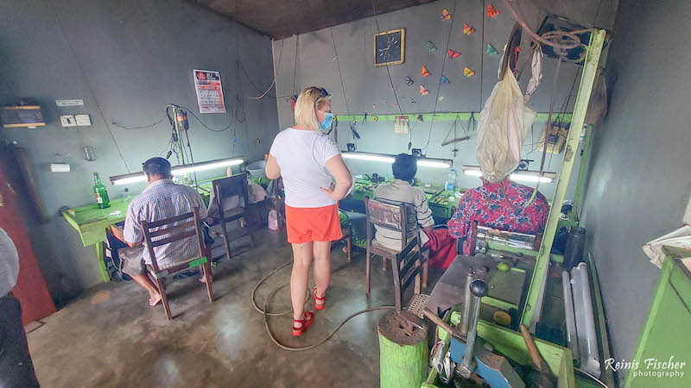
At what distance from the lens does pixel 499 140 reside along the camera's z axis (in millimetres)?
1797

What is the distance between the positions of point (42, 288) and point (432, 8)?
17.5 feet

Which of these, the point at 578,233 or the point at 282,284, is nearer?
the point at 578,233

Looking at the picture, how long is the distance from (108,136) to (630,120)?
5.03m

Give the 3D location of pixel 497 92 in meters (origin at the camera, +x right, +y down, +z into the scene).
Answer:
(0.96, -0.64, 1.78)

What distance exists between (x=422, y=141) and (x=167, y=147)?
3.72 m

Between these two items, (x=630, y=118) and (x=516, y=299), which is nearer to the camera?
(x=516, y=299)

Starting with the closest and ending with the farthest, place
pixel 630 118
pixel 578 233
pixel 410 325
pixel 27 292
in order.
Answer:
pixel 410 325 → pixel 630 118 → pixel 578 233 → pixel 27 292

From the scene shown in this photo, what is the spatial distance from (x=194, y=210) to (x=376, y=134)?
2.99 m

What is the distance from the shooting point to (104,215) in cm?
315

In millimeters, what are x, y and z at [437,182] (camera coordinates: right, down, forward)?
(1375, -174, 4199)

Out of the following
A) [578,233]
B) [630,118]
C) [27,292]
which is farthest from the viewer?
[27,292]

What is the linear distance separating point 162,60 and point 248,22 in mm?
1516

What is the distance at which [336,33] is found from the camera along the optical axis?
452cm

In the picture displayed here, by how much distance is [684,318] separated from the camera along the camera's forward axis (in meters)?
0.77

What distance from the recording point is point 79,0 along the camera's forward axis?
10.1ft

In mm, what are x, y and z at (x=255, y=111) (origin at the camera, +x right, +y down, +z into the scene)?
(-1633, -1492, 5082)

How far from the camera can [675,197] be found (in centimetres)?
100

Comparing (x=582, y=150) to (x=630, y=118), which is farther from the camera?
(x=582, y=150)

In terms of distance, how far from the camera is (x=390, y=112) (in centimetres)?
436

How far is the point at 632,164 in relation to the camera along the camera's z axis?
1561 mm

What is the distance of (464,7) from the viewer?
3.43 metres

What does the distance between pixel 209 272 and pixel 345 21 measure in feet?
13.2
